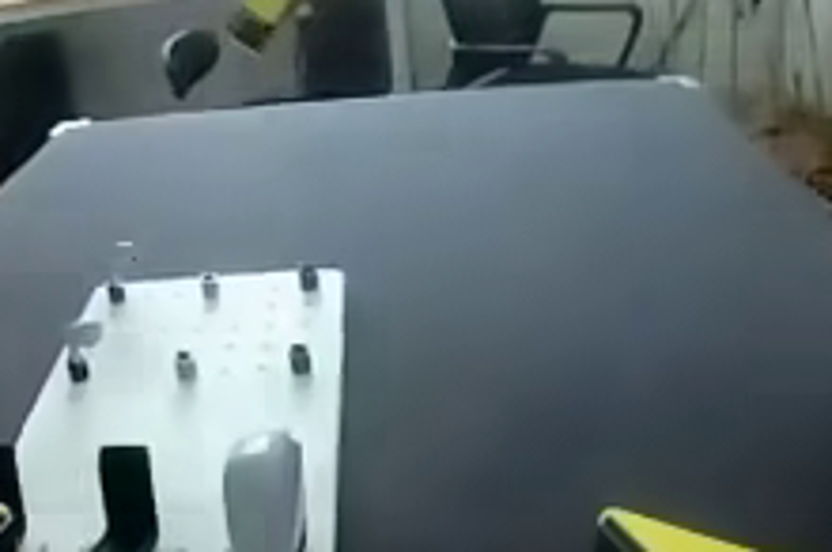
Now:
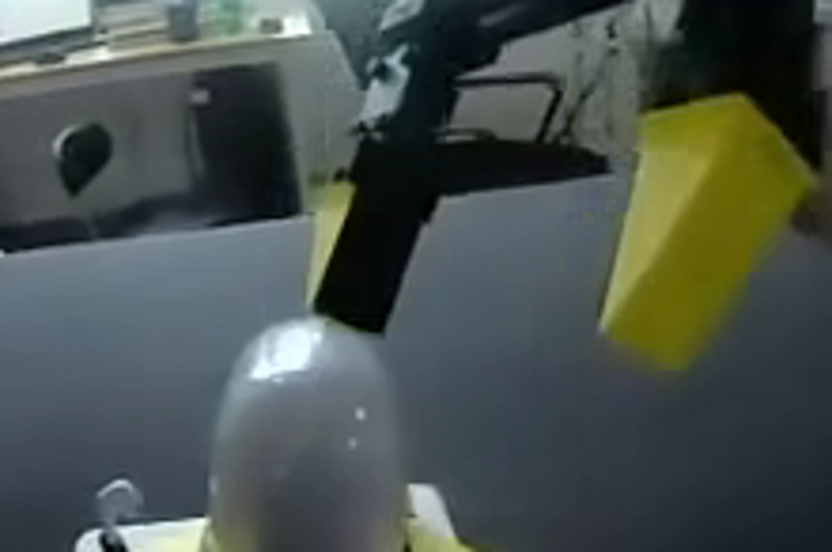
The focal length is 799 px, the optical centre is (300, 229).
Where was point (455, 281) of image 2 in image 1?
[426, 149]
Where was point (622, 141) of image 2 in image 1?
[702, 72]
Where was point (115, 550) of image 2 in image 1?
[113, 292]
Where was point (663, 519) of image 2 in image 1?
[499, 309]
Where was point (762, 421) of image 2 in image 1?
[618, 260]
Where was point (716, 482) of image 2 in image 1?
[555, 292]
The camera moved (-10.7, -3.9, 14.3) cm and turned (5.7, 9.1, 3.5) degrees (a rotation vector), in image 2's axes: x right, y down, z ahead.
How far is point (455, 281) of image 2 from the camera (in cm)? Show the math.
Match in image 1: (426, 149)
Lens distortion: small
Corrected for the turn = (426, 149) rotated by (-5.7, -9.1, -3.5) degrees = (295, 226)
Disparity in x = 295 − 455 = -160 px
Pixels from centre = 295 − 300 = -5 px
Depth = (focal length × move right − pixels from centre × move ahead) / disparity = (799 × (-10.7) − (-5) × 14.3) / (-160) = (-8549.3 − (-71.5)) / (-160) = -8477.8 / (-160) = 53.0 cm
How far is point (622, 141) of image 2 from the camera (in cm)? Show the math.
Match in image 1: (702, 72)
Lens distortion: too large to triangulate
Estimated depth ≈ 259.8 cm
